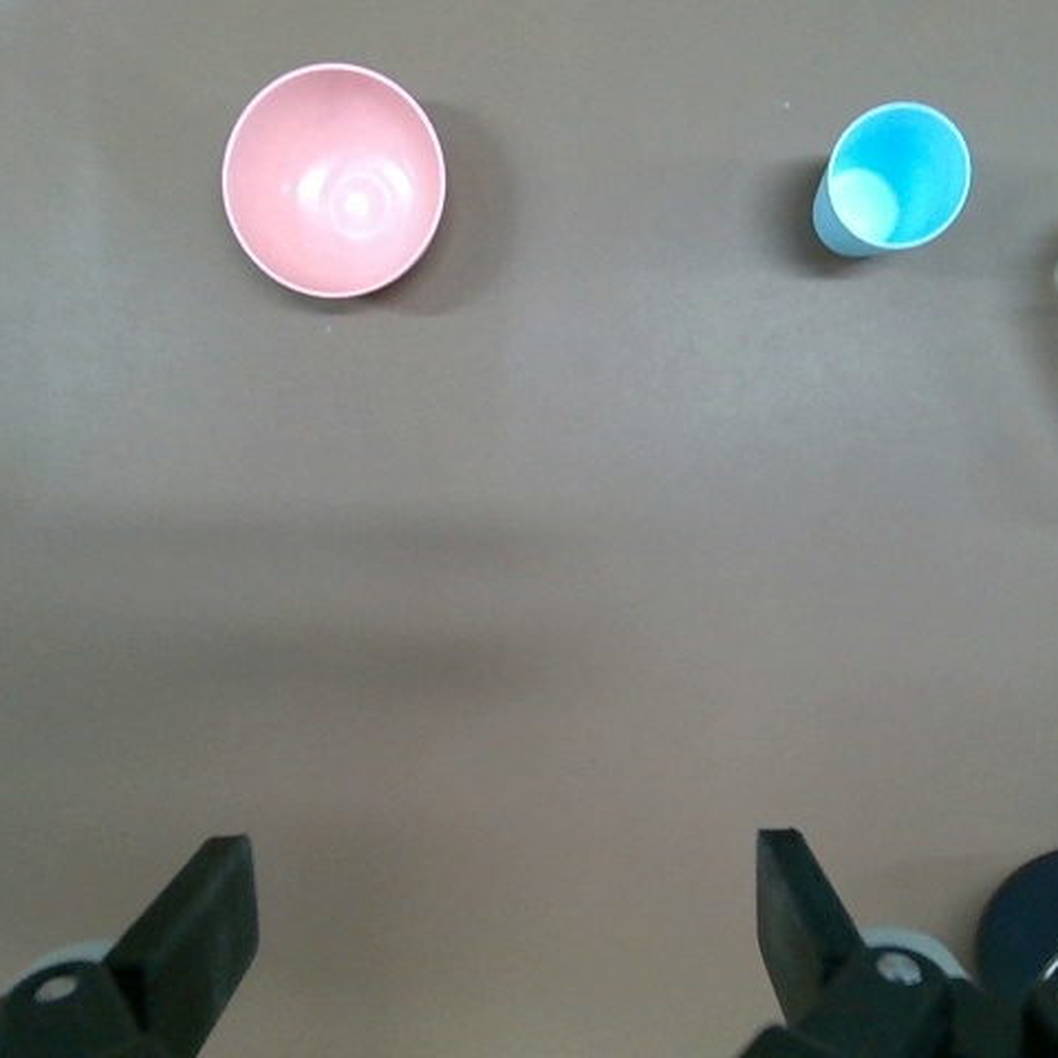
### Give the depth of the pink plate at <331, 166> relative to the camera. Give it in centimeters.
~54.8 cm

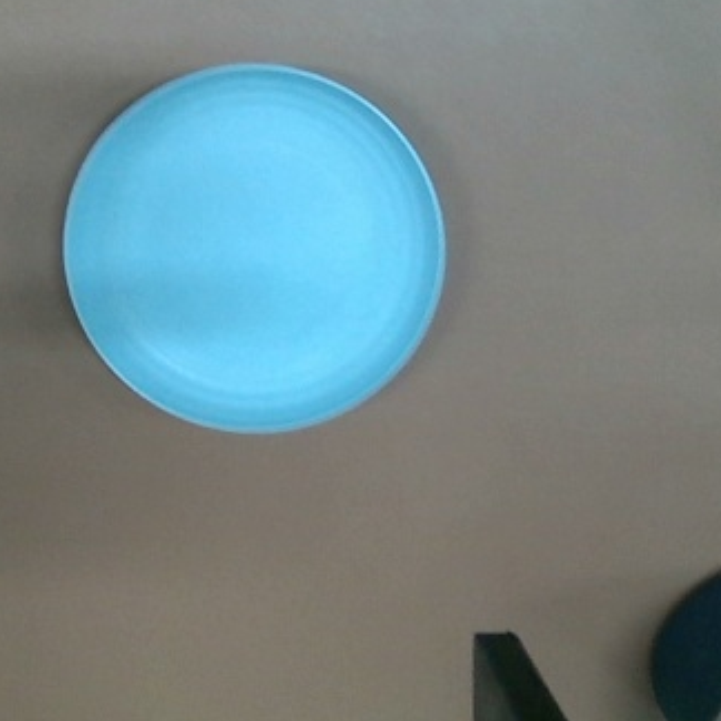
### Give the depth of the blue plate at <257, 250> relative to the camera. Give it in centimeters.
~47.6 cm

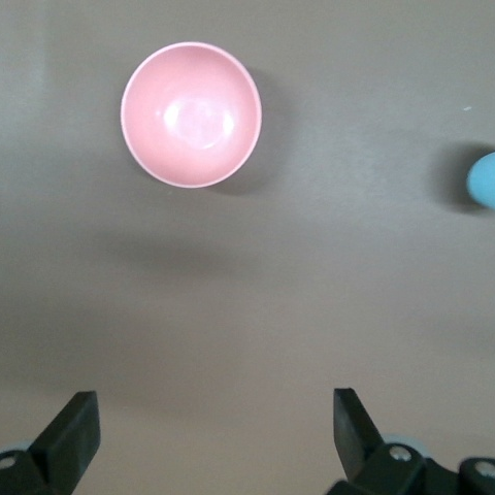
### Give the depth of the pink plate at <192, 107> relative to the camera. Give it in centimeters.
~42.7 cm

